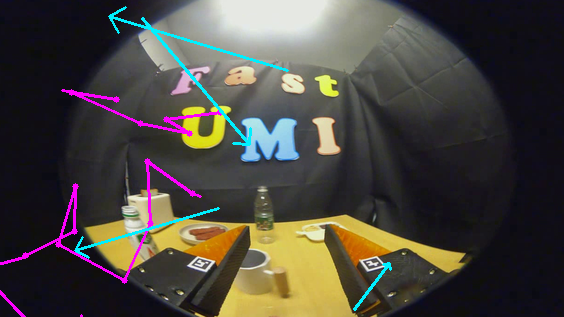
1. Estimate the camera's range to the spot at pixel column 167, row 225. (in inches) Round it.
~15 inches
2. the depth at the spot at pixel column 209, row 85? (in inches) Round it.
~36 inches
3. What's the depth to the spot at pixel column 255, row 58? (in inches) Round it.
~42 inches
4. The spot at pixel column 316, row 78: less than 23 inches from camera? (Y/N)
N
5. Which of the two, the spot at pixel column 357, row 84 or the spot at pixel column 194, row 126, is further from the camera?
the spot at pixel column 357, row 84
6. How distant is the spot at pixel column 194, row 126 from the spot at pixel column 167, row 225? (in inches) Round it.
~27 inches
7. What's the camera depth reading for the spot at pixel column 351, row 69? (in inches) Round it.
~46 inches
